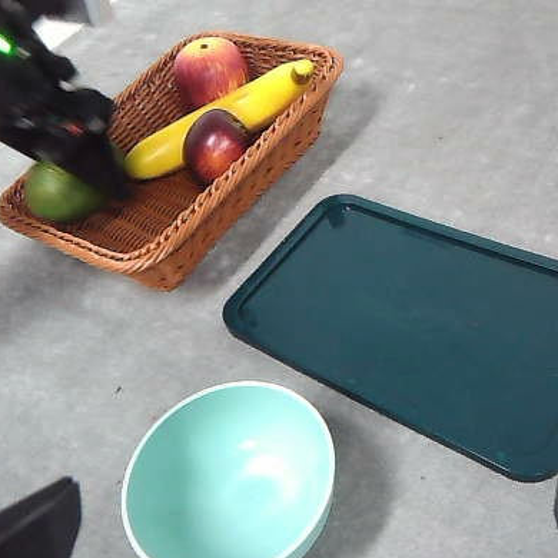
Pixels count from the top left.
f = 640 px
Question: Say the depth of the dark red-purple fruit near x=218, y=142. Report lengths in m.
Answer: 0.534 m

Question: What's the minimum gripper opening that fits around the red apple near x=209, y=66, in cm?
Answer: 6.4 cm

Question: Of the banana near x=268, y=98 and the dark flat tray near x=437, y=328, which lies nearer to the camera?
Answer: the dark flat tray

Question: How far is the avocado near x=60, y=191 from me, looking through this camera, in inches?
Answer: 21.0 in

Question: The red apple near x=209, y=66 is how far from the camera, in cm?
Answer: 58.7 cm

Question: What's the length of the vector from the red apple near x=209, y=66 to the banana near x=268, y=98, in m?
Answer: 0.070 m

